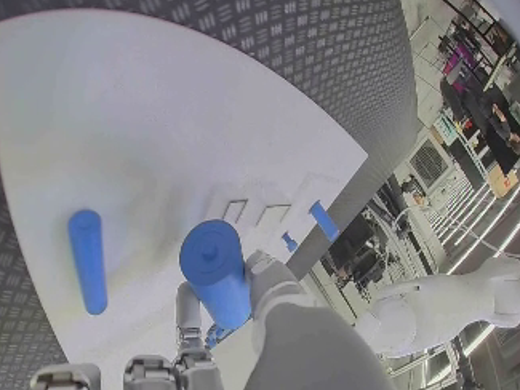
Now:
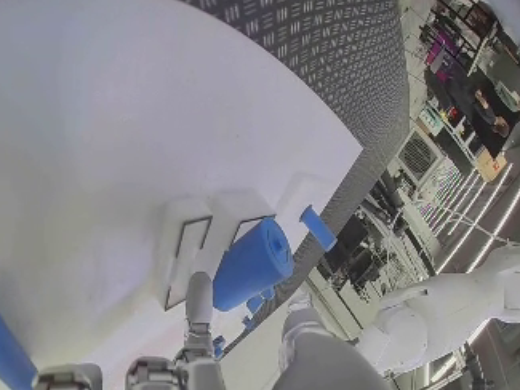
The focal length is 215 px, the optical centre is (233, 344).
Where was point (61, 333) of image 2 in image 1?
[125, 271]
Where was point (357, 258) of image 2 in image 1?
[362, 257]
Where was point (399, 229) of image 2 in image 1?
[402, 231]
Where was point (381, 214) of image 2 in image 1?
[386, 216]
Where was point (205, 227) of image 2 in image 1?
[242, 207]
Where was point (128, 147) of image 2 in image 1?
[202, 144]
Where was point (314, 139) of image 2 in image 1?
[325, 147]
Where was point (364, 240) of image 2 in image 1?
[369, 240]
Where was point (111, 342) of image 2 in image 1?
[154, 291]
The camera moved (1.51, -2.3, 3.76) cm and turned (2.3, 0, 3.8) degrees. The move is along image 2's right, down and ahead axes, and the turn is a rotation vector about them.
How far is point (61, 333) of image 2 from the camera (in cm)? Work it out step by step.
Same point in image 1: (125, 271)
Lens distortion: too large to triangulate
Estimated depth ≈ 8.8 cm
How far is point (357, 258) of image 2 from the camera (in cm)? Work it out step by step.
Same point in image 1: (362, 257)
Lens distortion: too large to triangulate
Estimated depth ≈ 164.0 cm
